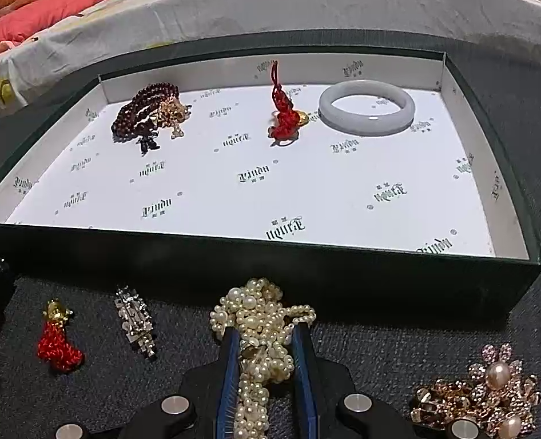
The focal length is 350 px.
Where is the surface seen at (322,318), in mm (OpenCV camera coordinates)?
(21, 39, 135)

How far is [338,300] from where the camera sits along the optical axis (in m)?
0.14

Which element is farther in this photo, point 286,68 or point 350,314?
point 286,68

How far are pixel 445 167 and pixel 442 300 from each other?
3.87 inches

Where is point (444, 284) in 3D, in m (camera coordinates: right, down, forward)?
(0.062, 0.022, 0.113)

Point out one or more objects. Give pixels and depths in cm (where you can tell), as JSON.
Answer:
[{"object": "pearl necklace", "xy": [259, 370]}, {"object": "gold pearl brooch", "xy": [484, 396], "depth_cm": 8.7}, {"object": "green tray", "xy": [262, 262], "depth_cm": 12.6}, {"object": "dark red bead bracelet", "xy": [142, 118]}, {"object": "red knot charm", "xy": [284, 118], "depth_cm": 22.6}, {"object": "white jade bangle", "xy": [365, 114]}]

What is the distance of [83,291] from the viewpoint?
0.16 metres

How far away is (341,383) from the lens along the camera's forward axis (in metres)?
0.09

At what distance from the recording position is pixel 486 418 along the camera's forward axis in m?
0.08

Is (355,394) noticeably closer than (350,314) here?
Yes

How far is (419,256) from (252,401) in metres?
0.07

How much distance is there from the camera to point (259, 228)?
17.2 centimetres

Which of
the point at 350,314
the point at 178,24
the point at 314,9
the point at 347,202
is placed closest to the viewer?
the point at 350,314

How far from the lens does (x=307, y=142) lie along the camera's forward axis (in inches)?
8.65

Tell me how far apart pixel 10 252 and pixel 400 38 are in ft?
1.57

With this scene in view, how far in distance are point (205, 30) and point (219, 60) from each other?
295 mm

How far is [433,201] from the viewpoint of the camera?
0.17 meters

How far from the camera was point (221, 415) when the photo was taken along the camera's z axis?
0.242ft
